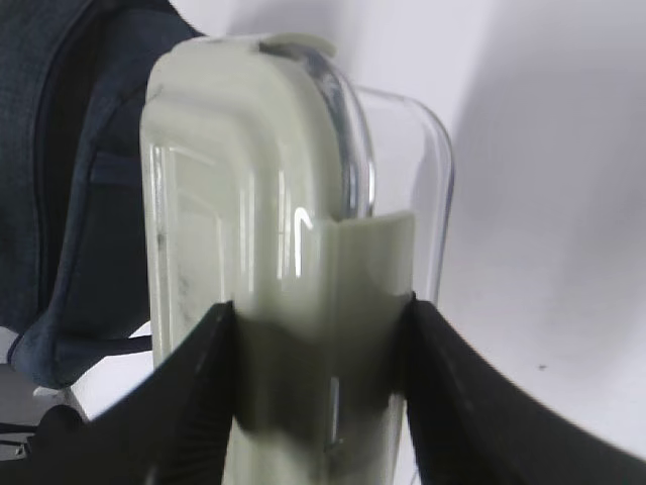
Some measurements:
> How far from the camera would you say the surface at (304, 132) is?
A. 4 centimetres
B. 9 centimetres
B. 9 centimetres
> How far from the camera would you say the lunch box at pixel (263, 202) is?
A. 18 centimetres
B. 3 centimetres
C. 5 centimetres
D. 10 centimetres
D. 10 centimetres
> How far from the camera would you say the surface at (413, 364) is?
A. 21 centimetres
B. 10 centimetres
B. 10 centimetres
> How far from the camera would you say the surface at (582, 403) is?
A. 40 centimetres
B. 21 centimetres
B. 21 centimetres
